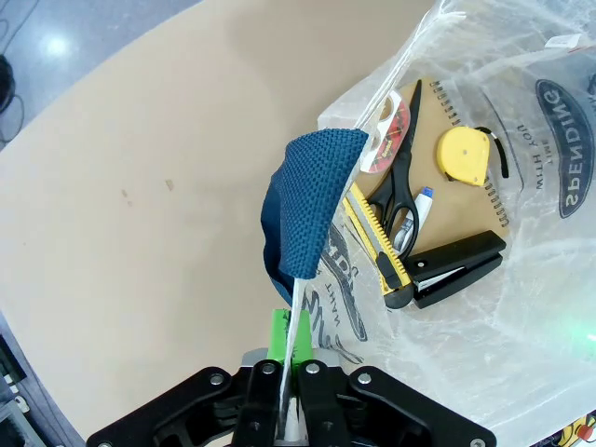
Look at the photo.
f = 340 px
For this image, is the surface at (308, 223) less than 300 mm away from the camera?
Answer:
yes
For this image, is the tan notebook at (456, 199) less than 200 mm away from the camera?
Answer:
no
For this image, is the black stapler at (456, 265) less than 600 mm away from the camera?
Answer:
yes
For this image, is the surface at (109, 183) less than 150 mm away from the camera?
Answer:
no
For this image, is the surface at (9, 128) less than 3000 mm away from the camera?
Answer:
yes
